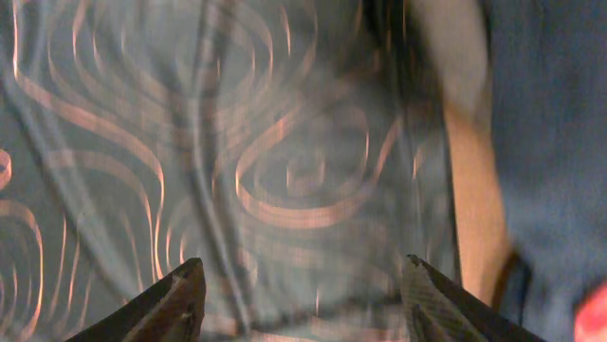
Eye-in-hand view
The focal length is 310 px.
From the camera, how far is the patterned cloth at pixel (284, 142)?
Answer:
186mm.
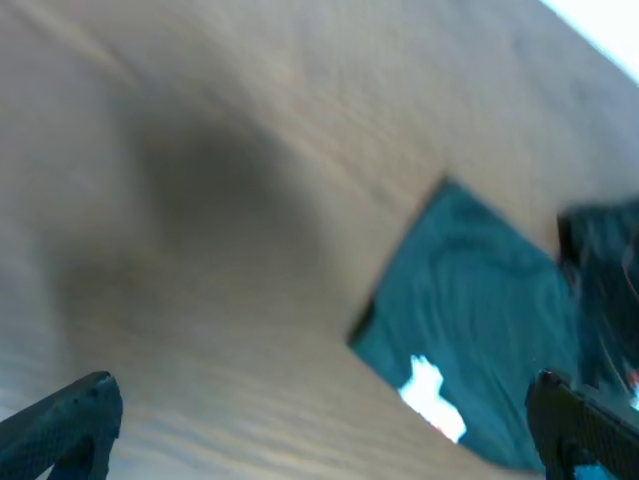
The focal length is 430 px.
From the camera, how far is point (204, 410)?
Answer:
216mm.
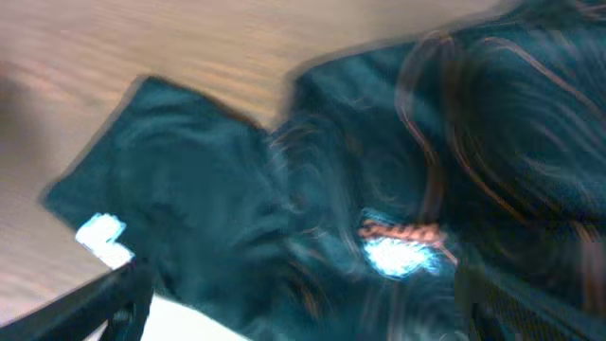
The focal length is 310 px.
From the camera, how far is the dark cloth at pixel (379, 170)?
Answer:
274mm.
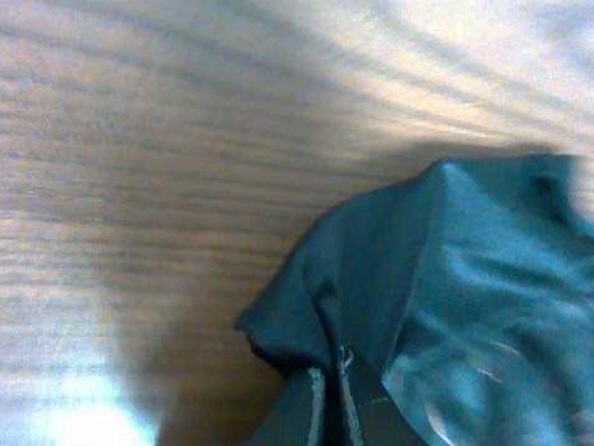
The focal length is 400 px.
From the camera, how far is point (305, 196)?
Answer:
150mm.
